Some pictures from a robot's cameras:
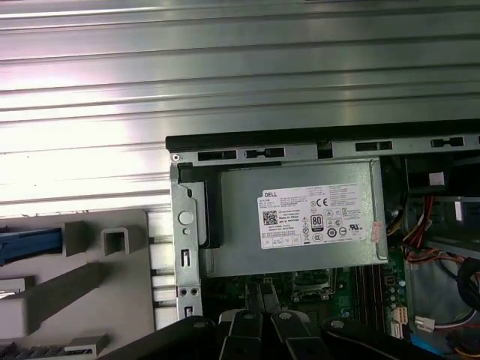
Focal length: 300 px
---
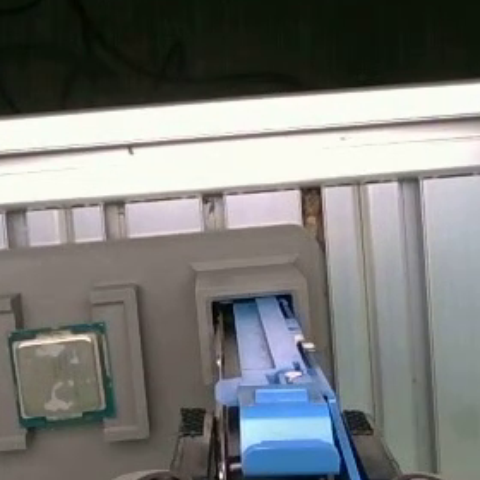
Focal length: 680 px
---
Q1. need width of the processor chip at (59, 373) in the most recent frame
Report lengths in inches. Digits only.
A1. 1.4

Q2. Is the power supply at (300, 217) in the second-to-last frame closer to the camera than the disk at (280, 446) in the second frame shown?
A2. no

